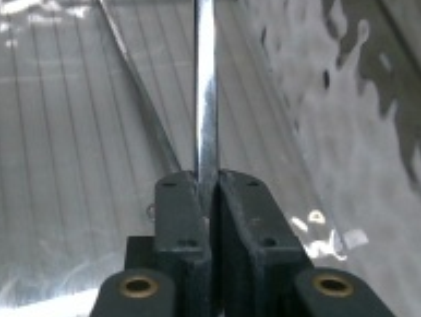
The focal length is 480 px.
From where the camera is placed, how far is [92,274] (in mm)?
169

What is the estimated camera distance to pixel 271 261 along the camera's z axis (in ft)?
0.239

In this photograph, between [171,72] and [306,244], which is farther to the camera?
[171,72]

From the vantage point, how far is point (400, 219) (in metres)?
0.168

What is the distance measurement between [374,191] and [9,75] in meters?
0.157

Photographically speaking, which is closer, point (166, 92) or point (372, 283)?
point (372, 283)

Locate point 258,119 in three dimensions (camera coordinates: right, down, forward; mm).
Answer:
(22, -18, 224)

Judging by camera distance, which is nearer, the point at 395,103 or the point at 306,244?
the point at 395,103

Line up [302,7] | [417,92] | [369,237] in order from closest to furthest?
[417,92], [369,237], [302,7]

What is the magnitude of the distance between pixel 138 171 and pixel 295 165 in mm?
71

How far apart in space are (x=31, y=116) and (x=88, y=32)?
0.182ft

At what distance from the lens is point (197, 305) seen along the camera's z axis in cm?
7.2

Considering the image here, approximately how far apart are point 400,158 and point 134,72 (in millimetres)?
119

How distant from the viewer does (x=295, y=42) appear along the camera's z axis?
0.710 ft

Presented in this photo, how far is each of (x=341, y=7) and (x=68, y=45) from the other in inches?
4.73

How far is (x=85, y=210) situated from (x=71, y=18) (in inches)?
3.97

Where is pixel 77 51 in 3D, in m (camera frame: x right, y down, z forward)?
(-0.062, -0.050, 0.218)

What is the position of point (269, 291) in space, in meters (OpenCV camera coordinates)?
(0.009, 0.020, 0.073)

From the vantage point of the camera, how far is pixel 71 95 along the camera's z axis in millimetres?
205

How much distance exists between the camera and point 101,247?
17.5cm

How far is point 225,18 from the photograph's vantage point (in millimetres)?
250

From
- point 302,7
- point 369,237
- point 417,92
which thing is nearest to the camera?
point 417,92

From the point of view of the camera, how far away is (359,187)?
186 millimetres
